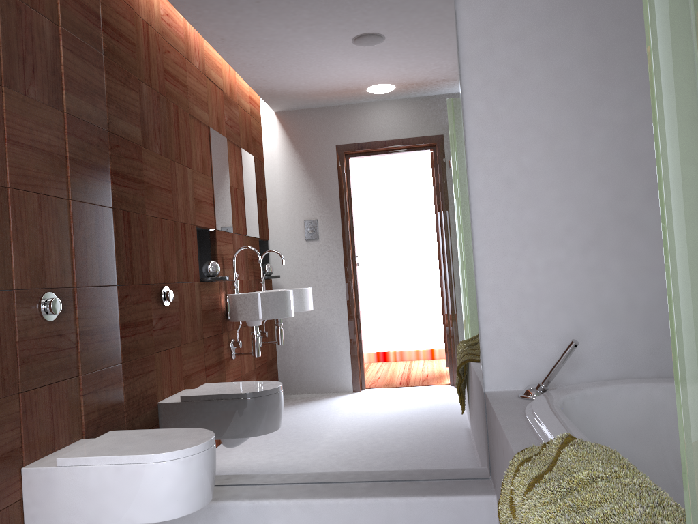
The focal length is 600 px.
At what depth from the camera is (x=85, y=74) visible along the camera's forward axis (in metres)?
2.35

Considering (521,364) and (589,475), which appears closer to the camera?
(589,475)

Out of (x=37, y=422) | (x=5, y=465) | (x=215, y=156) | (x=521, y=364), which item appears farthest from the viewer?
(x=215, y=156)

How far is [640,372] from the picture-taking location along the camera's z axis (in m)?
2.23

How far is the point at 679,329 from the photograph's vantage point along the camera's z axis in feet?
1.73

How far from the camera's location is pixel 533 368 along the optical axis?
2275 mm

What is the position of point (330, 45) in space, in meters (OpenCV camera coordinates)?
(-0.07, -0.85, 2.37)

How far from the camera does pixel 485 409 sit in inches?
90.2

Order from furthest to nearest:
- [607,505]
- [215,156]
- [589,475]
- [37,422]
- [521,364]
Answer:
[215,156], [521,364], [37,422], [589,475], [607,505]

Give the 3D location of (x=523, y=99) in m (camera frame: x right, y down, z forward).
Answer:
(0.66, -0.62, 2.30)

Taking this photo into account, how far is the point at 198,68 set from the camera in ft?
8.02

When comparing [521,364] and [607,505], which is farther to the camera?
[521,364]

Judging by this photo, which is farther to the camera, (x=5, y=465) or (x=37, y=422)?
(x=37, y=422)

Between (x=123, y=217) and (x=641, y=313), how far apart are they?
205 centimetres

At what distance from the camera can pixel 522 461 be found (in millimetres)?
1389

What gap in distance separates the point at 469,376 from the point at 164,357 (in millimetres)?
1213

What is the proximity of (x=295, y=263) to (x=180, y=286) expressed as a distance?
48 centimetres

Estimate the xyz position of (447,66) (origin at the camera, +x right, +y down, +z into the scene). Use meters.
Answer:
(0.38, -0.75, 2.31)

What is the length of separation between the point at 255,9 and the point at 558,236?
1486 mm

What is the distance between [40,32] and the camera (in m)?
2.09

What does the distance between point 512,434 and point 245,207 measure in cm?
133

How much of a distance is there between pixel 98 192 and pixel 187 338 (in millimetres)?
673

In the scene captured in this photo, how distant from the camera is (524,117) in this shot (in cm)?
229
